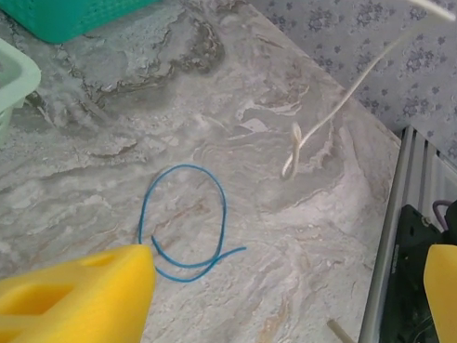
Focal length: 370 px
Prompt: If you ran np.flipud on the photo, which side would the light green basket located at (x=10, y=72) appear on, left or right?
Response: left

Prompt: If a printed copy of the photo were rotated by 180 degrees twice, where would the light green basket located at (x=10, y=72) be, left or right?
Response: left

